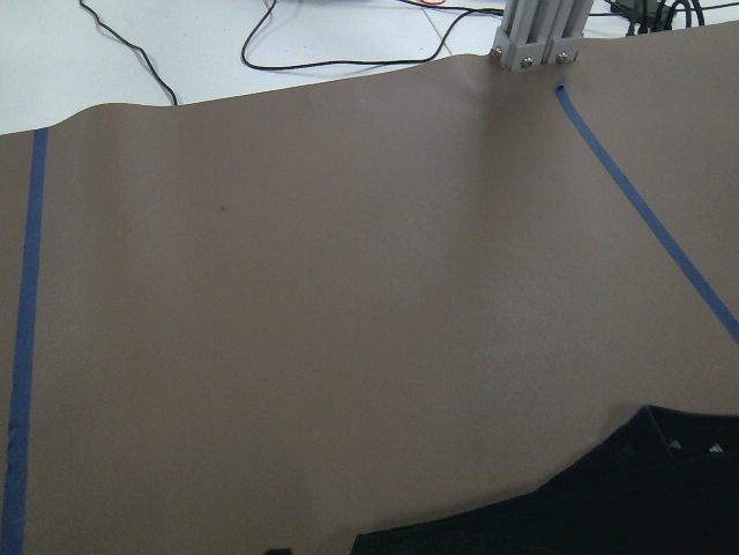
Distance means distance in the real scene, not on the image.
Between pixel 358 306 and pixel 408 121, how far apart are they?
17.1 centimetres

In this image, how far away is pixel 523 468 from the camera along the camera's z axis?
27.0 centimetres

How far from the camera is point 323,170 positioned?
15.15 inches

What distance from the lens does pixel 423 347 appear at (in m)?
0.307

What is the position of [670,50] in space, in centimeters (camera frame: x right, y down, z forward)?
(26.8, -20.6, 47.8)

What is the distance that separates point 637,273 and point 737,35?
1.057 feet

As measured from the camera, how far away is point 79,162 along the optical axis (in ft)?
1.255

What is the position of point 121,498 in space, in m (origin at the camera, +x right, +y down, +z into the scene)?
(-0.119, 0.105, 0.257)

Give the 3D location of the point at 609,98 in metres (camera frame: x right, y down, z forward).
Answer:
(0.195, -0.148, 0.437)

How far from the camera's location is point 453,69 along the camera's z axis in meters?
0.447

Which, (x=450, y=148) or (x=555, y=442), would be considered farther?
(x=450, y=148)

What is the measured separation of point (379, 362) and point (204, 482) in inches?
4.26

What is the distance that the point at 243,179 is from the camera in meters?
0.378

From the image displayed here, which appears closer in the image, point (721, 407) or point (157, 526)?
point (157, 526)

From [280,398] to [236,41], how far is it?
52.0cm

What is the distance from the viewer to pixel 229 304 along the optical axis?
320mm

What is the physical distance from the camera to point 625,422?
0.932 ft

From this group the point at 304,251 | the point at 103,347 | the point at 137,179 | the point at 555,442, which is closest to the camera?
the point at 555,442

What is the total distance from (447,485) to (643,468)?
0.098 m

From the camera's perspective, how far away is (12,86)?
1.952 feet

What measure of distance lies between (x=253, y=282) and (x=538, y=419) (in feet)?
0.597

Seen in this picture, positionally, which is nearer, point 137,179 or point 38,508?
point 38,508

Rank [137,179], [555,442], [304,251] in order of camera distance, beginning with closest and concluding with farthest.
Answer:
[555,442] < [304,251] < [137,179]
